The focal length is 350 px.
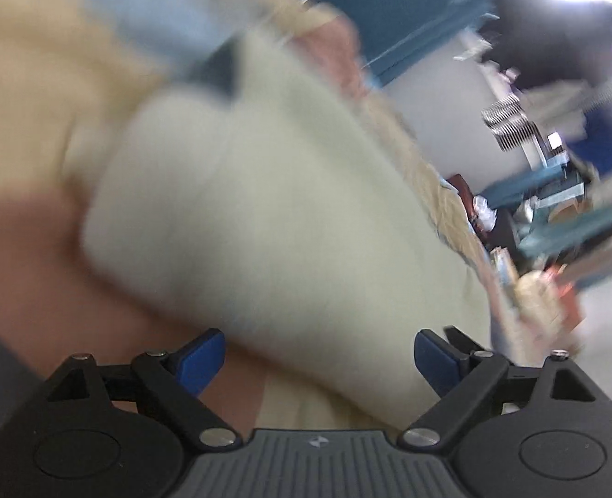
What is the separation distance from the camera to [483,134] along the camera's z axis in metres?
2.211

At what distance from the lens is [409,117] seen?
91.25 inches

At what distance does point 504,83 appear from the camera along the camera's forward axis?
6.072 feet

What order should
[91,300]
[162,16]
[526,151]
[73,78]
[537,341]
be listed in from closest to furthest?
[91,300]
[73,78]
[162,16]
[537,341]
[526,151]

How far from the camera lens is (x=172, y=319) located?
172 millimetres

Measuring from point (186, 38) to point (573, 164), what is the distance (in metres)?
1.758

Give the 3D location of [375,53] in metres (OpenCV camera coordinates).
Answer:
(0.276, -0.808, 1.261)

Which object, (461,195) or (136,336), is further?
(461,195)

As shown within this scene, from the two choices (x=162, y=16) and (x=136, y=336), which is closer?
(x=136, y=336)

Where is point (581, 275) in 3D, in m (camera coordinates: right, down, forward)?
(1.465, 0.131, 1.430)

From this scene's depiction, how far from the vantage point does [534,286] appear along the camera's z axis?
186.8 centimetres

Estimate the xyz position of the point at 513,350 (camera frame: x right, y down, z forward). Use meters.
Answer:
(0.525, 0.257, 0.748)

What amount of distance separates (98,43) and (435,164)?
2608 millimetres

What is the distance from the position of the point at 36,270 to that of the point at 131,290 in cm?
5.0

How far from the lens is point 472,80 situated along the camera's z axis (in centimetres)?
199.0

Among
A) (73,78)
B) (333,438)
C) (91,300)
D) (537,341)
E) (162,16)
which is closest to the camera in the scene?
(333,438)

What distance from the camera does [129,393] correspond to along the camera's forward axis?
0.087m

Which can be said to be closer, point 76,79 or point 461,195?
point 76,79

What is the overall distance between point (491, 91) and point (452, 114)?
33.9 centimetres

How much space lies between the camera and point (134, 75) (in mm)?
211

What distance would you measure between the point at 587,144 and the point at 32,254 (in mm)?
1945

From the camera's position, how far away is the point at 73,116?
0.541 feet

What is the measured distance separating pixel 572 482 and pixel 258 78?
0.255 metres
